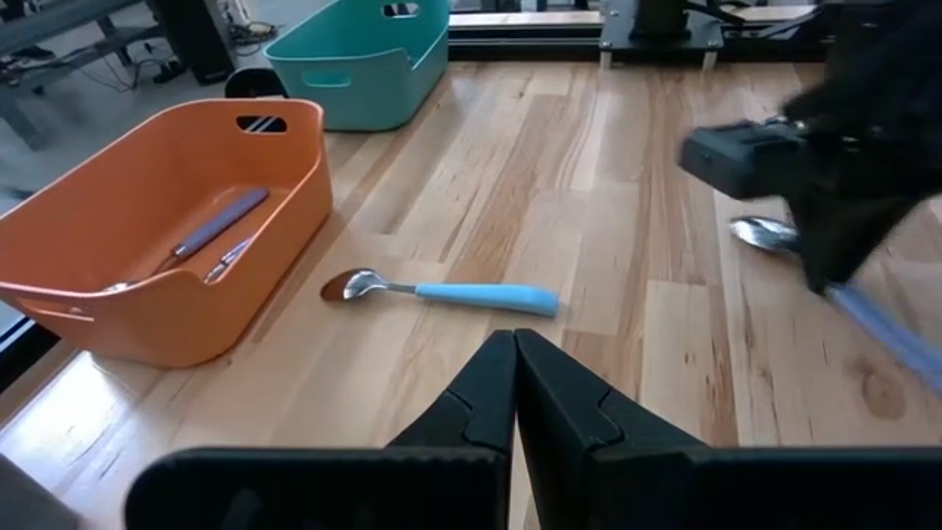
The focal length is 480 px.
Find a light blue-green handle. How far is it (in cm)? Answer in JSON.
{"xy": [527, 299], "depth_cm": 28.0}
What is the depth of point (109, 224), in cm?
32.8
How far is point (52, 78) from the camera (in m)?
2.935
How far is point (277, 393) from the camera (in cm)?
26.3
